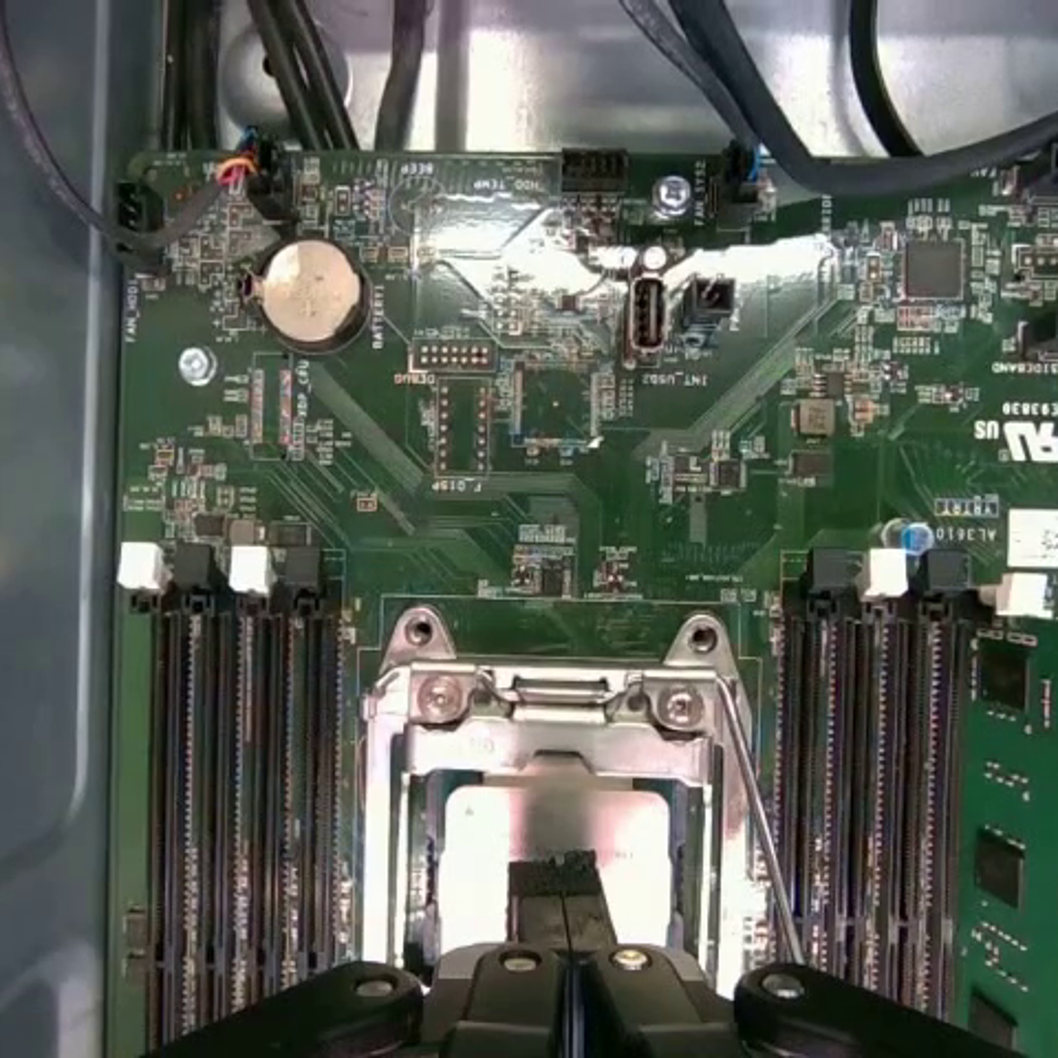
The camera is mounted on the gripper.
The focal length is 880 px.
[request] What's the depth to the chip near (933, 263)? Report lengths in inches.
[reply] Around 6.7 in.
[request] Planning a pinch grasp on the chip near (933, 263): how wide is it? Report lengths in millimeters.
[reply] Probably around 11 mm.
